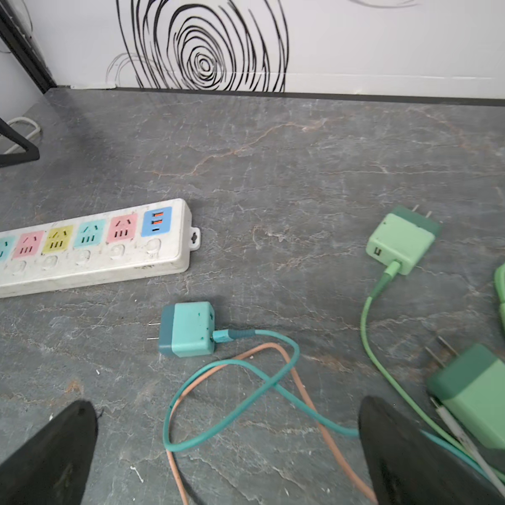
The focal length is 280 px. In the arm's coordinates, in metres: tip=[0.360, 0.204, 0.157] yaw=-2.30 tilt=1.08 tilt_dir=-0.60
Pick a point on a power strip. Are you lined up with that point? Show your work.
Power strip: at (135, 243)
Going straight down, the gripper lands at: (273, 439)
Error right in the picture: about -0.129 m
Error up in the picture: about 0.166 m
Picture right, in the arm's axes = (cos(yaw), sin(yaw)) = (cos(-2.30), sin(-2.30)) = (-0.666, -0.746)
Picture up, in the arm's axes = (-sin(yaw), cos(yaw)) = (0.746, -0.666)
Move = error right * picture right + error up * picture up = -0.129 * (-0.666, -0.746) + 0.166 * (0.746, -0.666) = (0.210, -0.014) m
New position = tip + move = (0.360, 0.204) + (0.210, -0.014) = (0.570, 0.190) m
Distance to move = sqrt(0.210^2 + (-0.014)^2) = 0.210 m
Lined up (within 0.02 m)? 0.210 >= 0.02, so no
